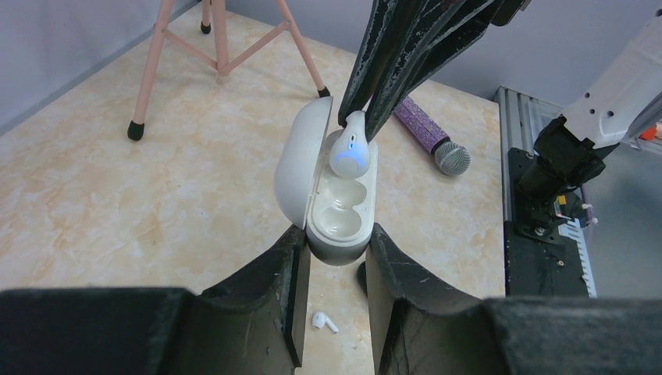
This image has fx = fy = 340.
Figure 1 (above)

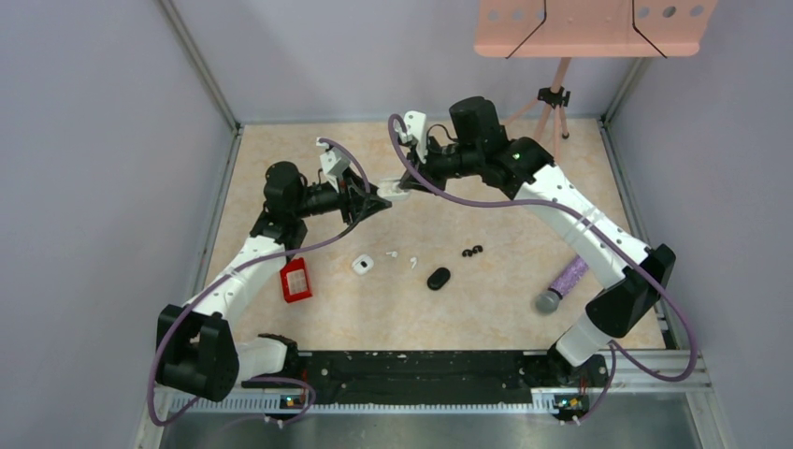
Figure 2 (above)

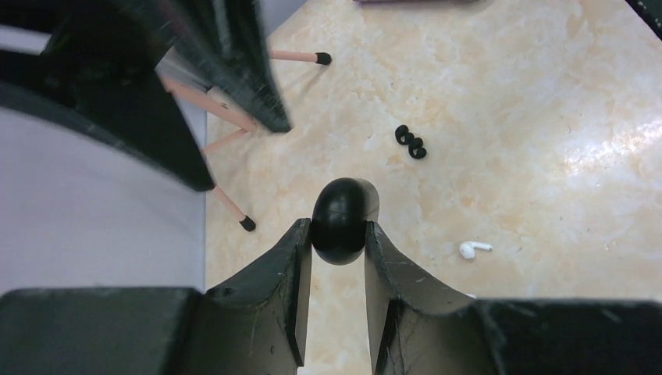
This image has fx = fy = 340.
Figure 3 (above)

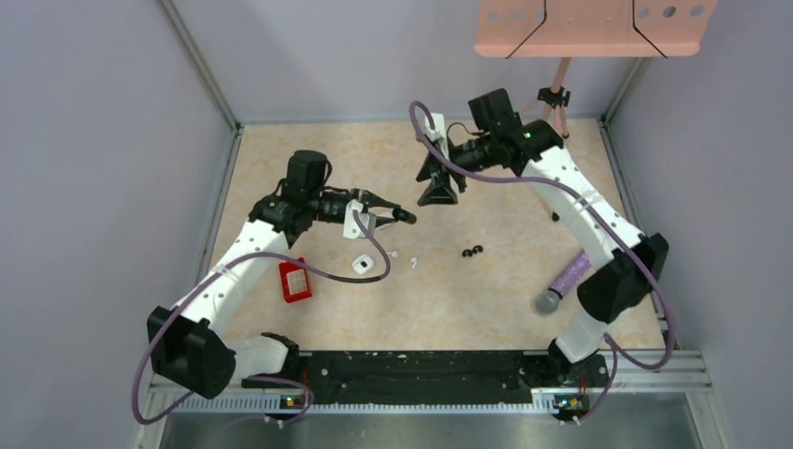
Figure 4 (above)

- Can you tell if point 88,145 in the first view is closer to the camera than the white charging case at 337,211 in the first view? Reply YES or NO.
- NO
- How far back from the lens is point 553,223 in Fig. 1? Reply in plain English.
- The photo places point 553,223 in Fig. 1 at a depth of 20.2 inches.
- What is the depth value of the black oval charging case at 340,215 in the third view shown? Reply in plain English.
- From the lens, the black oval charging case at 340,215 in the third view shown is about 5.4 inches away.
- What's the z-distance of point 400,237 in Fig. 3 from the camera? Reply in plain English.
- Looking through the camera, point 400,237 in Fig. 3 is about 16.1 inches away.
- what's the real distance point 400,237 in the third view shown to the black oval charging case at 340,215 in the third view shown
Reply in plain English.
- The distance separating point 400,237 in the third view shown and the black oval charging case at 340,215 in the third view shown is roughly 11.3 inches.
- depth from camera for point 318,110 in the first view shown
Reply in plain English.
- Seen from the camera, point 318,110 in the first view shown lies at a depth of 5.3 inches.
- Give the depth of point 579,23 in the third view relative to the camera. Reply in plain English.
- Relative to the camera, point 579,23 in the third view sits at a depth of 13.7 inches.
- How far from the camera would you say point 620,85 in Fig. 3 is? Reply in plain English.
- The distance between the lens and point 620,85 in Fig. 3 is 12.2 inches.
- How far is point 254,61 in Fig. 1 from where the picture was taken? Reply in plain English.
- The estimated depth of point 254,61 in Fig. 1 from the camera is 25.9 inches.
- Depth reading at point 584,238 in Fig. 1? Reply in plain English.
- Relative to the camera, point 584,238 in Fig. 1 sits at a depth of 20.8 inches.
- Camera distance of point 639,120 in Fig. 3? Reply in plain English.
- The depth of point 639,120 in Fig. 3 is 11.6 inches.
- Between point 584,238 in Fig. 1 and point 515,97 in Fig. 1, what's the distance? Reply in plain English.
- The distance of point 584,238 in Fig. 1 from point 515,97 in Fig. 1 is about 14.4 inches.
